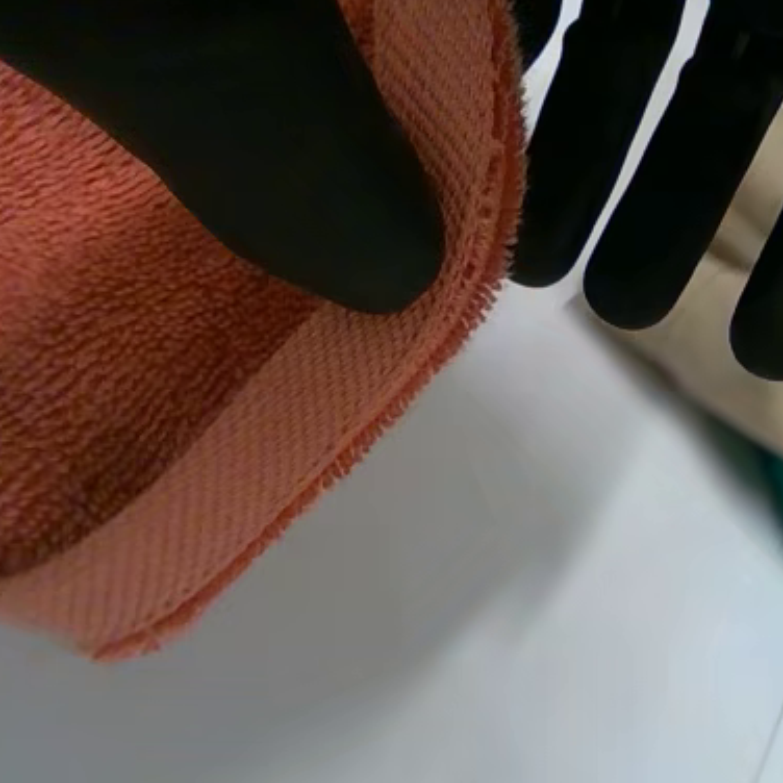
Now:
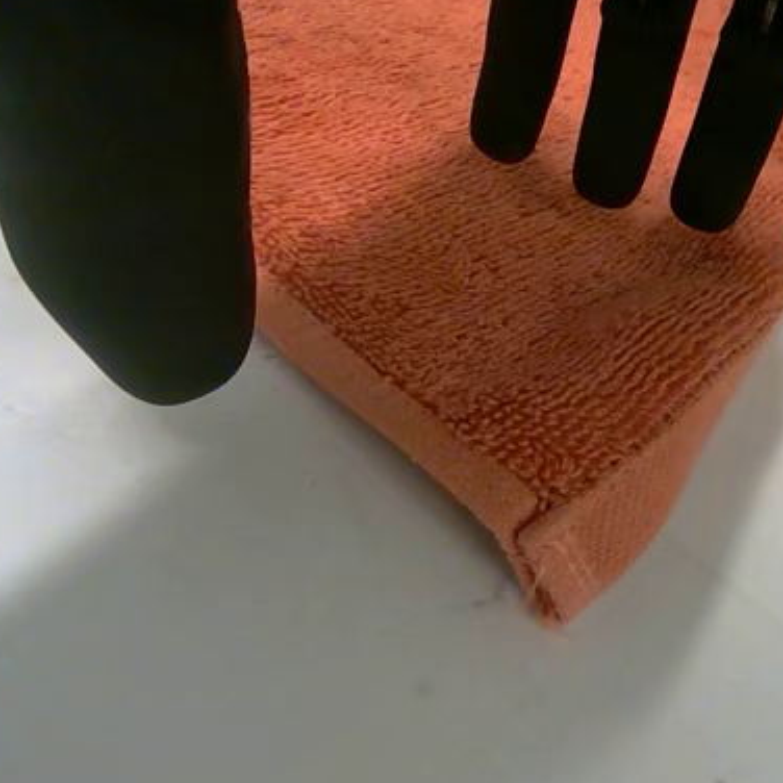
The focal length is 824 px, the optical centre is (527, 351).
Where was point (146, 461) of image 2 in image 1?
out of view
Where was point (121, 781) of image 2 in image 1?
out of view
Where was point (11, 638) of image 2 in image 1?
out of view
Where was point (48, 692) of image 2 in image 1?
out of view
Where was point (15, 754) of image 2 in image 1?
out of view
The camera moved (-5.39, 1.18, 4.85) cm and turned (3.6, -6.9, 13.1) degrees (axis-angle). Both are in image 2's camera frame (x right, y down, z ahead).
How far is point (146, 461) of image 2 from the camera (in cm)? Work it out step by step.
Same point in image 1: out of view, so can't triangulate
Estimated depth ≈ 11.4 cm
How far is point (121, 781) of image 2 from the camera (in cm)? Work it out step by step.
Same point in image 1: out of view, so can't triangulate
Estimated depth ≈ 9.1 cm
